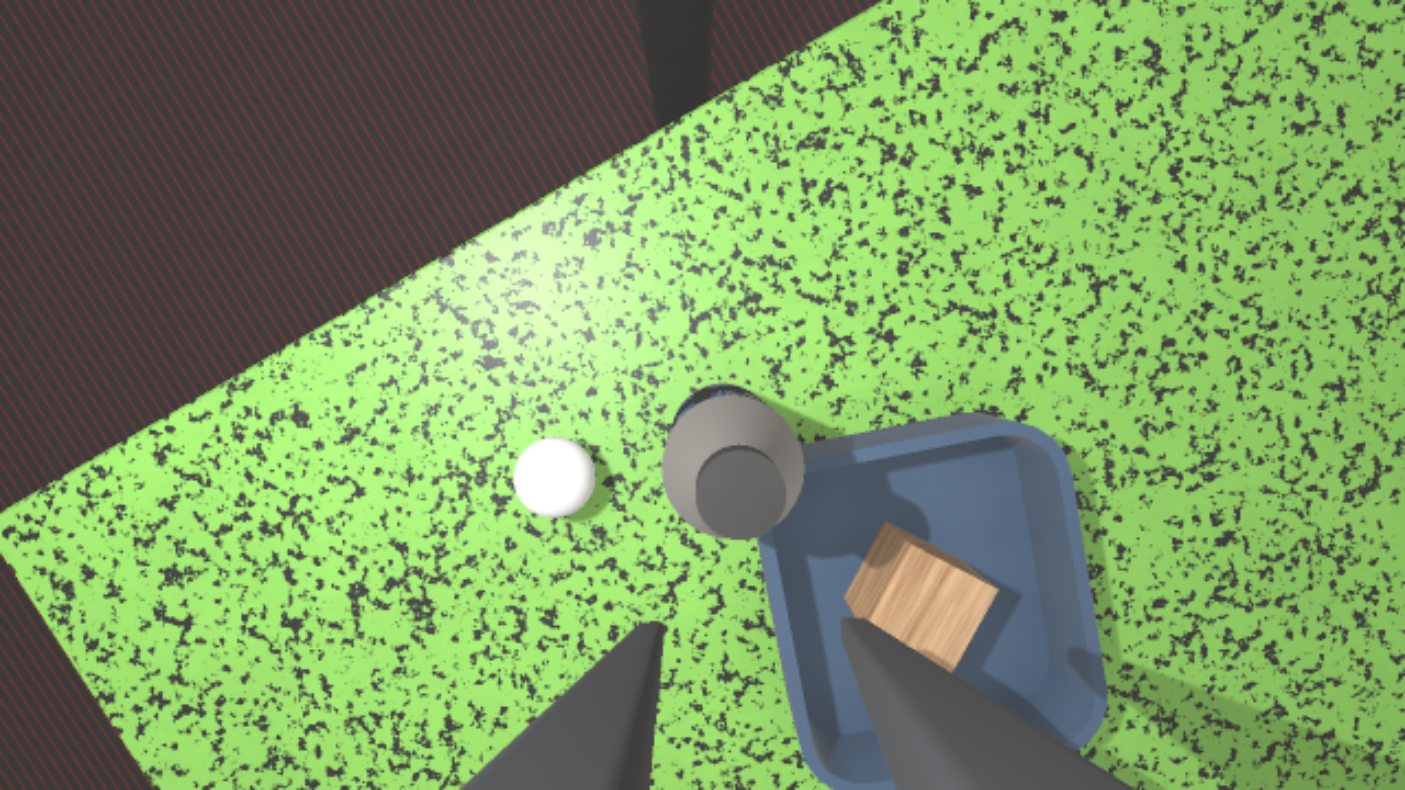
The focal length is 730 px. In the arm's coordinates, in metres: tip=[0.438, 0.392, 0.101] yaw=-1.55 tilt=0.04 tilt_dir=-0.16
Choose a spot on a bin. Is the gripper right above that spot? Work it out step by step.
Bin: pixel (969, 518)
Where the gripper would land: (731, 524)
Error right in the image ≈ 0.141 m
Error up in the image ≈ -0.036 m
Image right, in the arm's axes = (cos(yaw), sin(yaw)) = (cos(-1.55), sin(-1.55)) = (0.021, -1.000)
Image up, in the arm's axes = (-sin(yaw), cos(yaw)) = (1.000, 0.021)
Move = error right × image right + error up × image up = 0.141 × (0.021, -1.000) + (-0.036) × (1.000, 0.021) = (-0.033, -0.142) m
Target = tip + move = (0.438, 0.392) + (-0.033, -0.142) = (0.405, 0.250) m
Length of the move = √((-0.033)² + (-0.142)²) = 0.146 m
Lined up (within 0.02 m)? 0.146 ≥ 0.02, so no
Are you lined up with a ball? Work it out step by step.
Ball: pixel (554, 477)
Where the gripper would land: (731, 524)
Error right in the image ≈ -0.084 m
Error up in the image ≈ 0.000 m
Image right, in the arm's axes = (cos(yaw), sin(yaw)) = (cos(-1.55), sin(-1.55)) = (0.021, -1.000)
Image up, in the arm's axes = (-sin(yaw), cos(yaw)) = (1.000, 0.021)
Move = error right × image right + error up × image up = -0.084 × (0.021, -1.000) + 0.000 × (1.000, 0.021) = (-0.002, 0.084) m
Target = tip + move = (0.438, 0.392) + (-0.002, 0.084) = (0.436, 0.476) m
Length of the move = √((-0.002)² + 0.084²) = 0.084 m
Lined up (within 0.02 m)? 0.084 ≥ 0.02, so no
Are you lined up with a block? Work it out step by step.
Block: pixel (920, 595)
Where the gripper would land: (731, 524)
Error right in the image ≈ 0.099 m
Error up in the image ≈ -0.062 m
Image right, in the arm's axes = (cos(yaw), sin(yaw)) = (cos(-1.55), sin(-1.55)) = (0.021, -1.000)
Image up, in the arm's axes = (-sin(yaw), cos(yaw)) = (1.000, 0.021)
Move = error right × image right + error up × image up = 0.099 × (0.021, -1.000) + (-0.062) × (1.000, 0.021) = (-0.060, -0.100) m
Target = tip + move = (0.438, 0.392) + (-0.060, -0.100) = (0.378, 0.292) m
Length of the move = √((-0.060)² + (-0.100)²) = 0.117 m
Lined up (within 0.02 m)? 0.117 ≥ 0.02, so no
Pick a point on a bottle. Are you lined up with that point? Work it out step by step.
Bottle: pixel (732, 475)
Where the gripper would land: (731, 524)
Error right in the image ≈ -0.001 m
Error up in the image ≈ 0.022 m
Image right, in the arm's axes = (cos(yaw), sin(yaw)) = (cos(-1.55), sin(-1.55)) = (0.021, -1.000)
Image up, in the arm's axes = (-sin(yaw), cos(yaw)) = (1.000, 0.021)
Move = error right × image right + error up × image up = -0.001 × (0.021, -1.000) + 0.022 × (1.000, 0.021) = (0.022, 0.001) m
Target = tip + move = (0.438, 0.392) + (0.022, 0.001) = (0.460, 0.393) m
Length of the move = √(0.022² + 0.001²) = 0.022 m
Lined up (within 0.02 m)? 0.022 ≥ 0.02, so no
